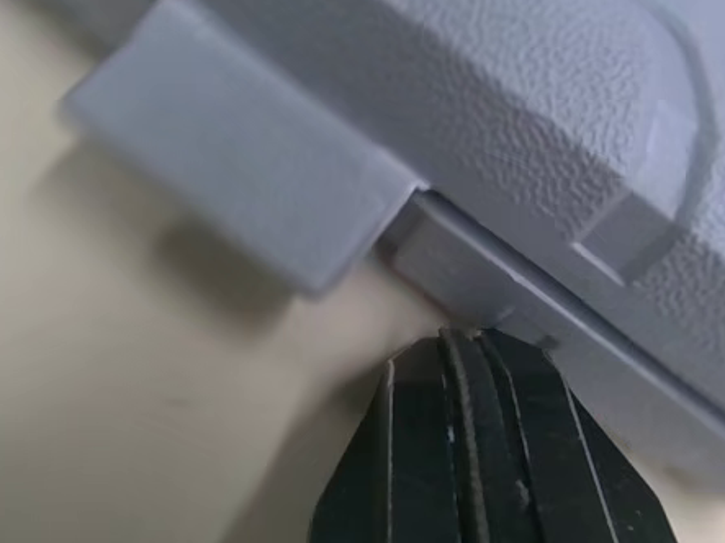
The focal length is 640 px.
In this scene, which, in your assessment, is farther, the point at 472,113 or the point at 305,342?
the point at 305,342

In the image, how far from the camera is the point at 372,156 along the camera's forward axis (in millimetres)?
77

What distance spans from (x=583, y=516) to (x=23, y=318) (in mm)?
73

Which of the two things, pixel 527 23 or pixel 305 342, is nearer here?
pixel 527 23

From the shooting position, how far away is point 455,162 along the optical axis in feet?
0.241

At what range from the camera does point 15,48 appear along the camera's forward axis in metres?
0.099

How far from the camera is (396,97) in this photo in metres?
0.071

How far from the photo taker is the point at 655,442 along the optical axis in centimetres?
8.5

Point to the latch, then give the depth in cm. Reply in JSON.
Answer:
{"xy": [236, 162], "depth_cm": 7.2}

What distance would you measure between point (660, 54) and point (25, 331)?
0.084 m

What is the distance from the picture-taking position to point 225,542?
81 mm

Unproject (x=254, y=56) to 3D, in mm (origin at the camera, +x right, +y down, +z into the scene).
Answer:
(-12, -25, 76)

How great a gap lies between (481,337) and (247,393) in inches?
1.29

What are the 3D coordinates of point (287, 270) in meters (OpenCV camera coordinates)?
(-0.008, 0.000, 0.069)

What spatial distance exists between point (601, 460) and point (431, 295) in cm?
3.7

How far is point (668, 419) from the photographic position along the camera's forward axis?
0.080m

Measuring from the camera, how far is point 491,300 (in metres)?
0.083
